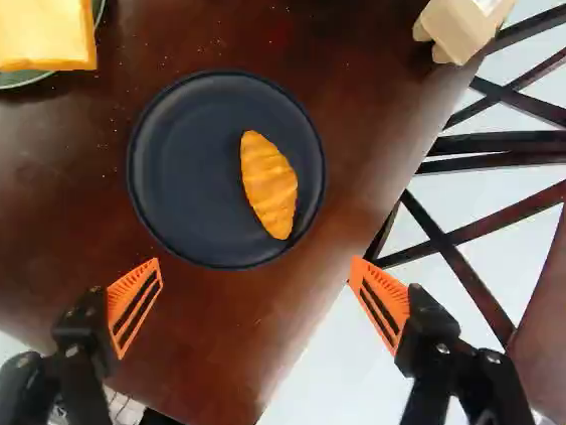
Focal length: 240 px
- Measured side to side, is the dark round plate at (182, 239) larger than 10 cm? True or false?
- true
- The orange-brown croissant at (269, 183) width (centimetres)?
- Looks like 6.9 cm.
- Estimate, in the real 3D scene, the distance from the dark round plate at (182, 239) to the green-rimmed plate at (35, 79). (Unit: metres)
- They're about 0.252 m apart.
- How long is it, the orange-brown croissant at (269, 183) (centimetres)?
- I'd say 11.7 cm.
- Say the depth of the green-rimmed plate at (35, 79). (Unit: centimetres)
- Roughly 27.1 cm.
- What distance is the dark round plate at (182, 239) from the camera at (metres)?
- 0.316 m or so.
